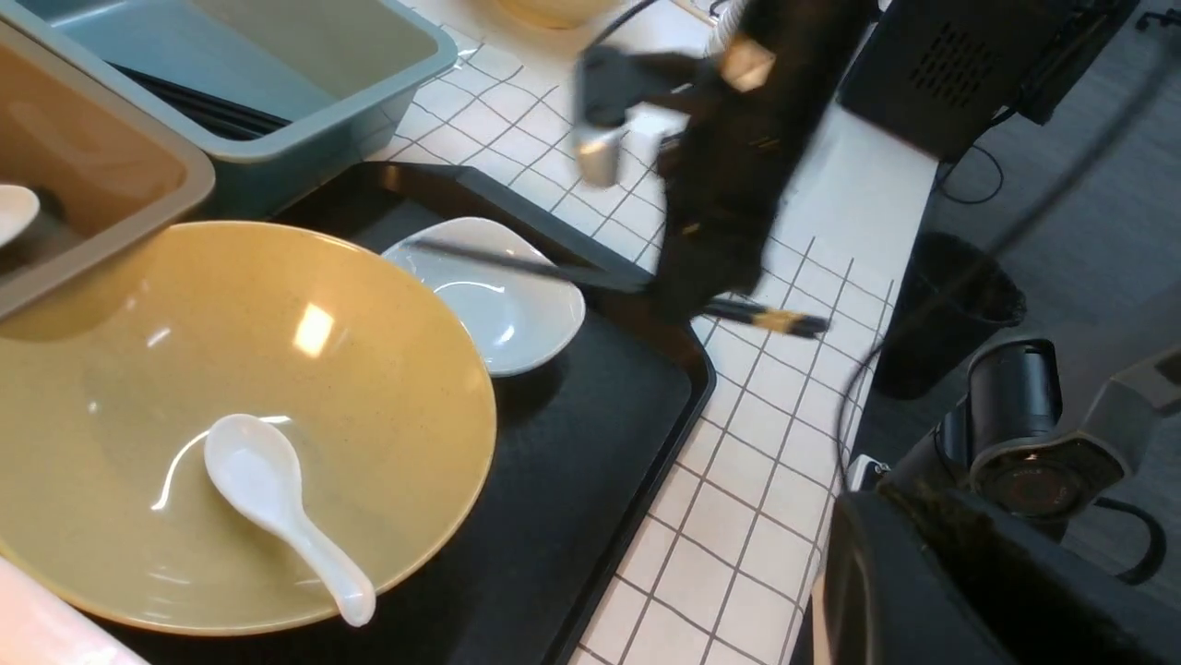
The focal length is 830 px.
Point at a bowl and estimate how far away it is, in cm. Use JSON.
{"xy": [518, 310], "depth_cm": 58.6}
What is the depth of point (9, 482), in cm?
33.6
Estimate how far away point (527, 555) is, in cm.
46.7
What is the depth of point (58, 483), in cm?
36.0
